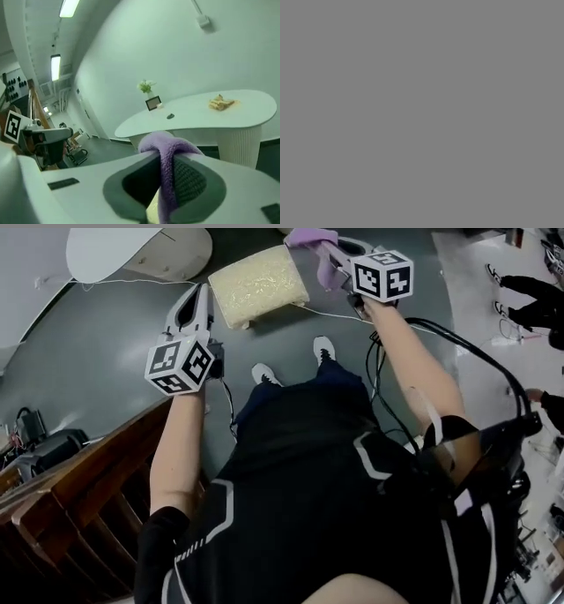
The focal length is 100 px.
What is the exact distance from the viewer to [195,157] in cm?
8.1

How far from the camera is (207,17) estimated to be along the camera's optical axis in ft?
1.380

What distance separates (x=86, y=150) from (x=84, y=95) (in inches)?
66.11

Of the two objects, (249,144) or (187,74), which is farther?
(187,74)

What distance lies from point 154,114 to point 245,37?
988 millimetres

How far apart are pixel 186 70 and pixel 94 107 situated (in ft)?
8.567

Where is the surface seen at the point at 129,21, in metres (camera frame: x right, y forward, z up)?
(-0.181, 0.899, 1.035)

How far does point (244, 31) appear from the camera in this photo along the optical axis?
0.984 ft

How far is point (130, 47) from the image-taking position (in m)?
1.066

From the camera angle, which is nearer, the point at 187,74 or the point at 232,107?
the point at 232,107

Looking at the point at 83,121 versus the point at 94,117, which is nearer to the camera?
the point at 94,117

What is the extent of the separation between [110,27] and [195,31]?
118.6 cm

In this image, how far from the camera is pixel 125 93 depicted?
5.003ft

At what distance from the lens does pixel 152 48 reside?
89.1cm

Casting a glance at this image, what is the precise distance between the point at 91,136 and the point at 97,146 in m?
1.737

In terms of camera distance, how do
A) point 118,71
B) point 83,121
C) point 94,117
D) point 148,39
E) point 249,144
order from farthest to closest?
1. point 83,121
2. point 94,117
3. point 118,71
4. point 148,39
5. point 249,144

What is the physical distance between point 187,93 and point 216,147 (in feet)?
2.418

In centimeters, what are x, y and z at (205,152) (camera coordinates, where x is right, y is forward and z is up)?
(78.5, 99.6, -53.4)

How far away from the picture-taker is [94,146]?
327.6cm

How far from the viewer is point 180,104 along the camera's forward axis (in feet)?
2.513

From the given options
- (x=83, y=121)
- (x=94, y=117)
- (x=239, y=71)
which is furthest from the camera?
(x=83, y=121)

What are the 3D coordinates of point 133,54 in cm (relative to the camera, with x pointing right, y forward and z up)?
(-10.9, 109.0, 68.1)

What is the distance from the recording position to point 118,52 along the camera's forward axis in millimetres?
1234
